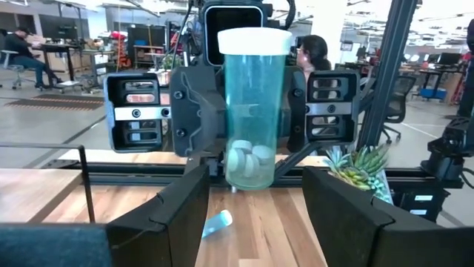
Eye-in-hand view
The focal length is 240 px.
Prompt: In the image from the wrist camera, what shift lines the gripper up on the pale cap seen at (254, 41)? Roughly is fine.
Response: left: 0.00 m, then up: 0.06 m

